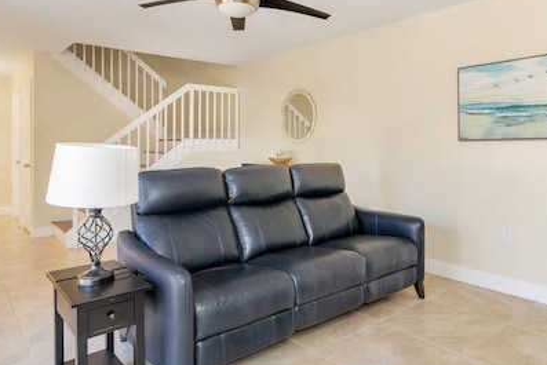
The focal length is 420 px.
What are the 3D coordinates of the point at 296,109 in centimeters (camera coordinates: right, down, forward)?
(32, -97, 542)

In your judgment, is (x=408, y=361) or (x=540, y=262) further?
(x=540, y=262)

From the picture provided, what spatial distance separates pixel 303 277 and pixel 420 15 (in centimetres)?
273

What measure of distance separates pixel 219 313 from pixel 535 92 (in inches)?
108

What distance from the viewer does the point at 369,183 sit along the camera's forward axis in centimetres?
449

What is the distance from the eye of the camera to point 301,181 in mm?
3399

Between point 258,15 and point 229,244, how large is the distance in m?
2.32

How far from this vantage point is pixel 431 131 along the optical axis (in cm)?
379

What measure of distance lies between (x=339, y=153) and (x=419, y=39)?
158cm

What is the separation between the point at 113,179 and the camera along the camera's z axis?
2013mm

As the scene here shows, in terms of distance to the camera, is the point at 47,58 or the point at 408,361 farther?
the point at 47,58

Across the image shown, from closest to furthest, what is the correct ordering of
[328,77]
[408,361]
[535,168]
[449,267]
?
[408,361] → [535,168] → [449,267] → [328,77]

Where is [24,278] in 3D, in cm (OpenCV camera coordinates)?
(-222, 85, 413)

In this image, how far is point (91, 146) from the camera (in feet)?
6.55

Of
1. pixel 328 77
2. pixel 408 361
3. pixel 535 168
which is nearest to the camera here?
pixel 408 361

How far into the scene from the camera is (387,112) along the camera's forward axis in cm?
419

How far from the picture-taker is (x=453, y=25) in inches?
138

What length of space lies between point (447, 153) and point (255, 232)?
1.95m

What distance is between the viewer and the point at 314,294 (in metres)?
2.62

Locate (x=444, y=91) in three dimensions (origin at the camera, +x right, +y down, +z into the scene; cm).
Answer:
(157, -83, 364)

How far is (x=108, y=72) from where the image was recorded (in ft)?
21.3

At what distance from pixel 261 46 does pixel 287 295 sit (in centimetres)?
359

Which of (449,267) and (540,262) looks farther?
(449,267)
